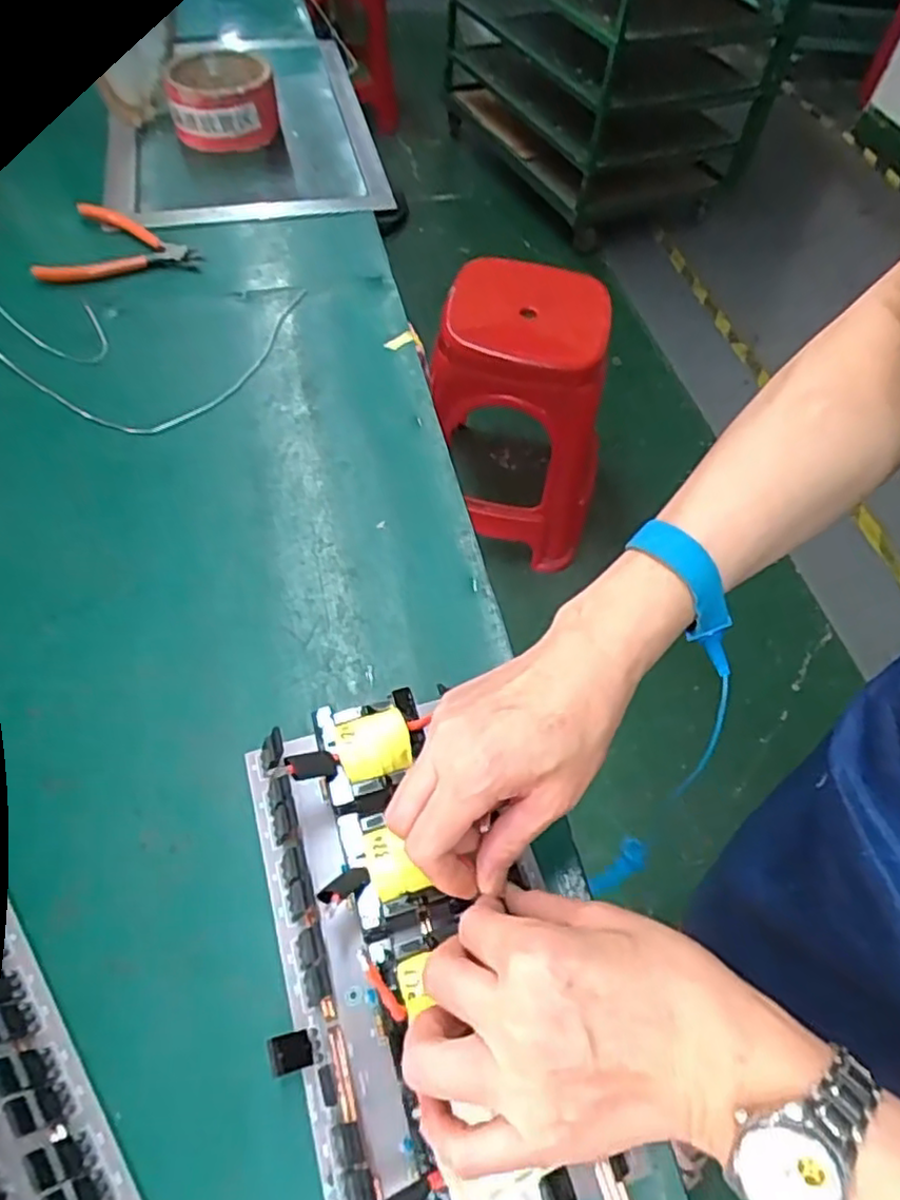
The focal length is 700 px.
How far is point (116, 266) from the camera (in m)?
0.662
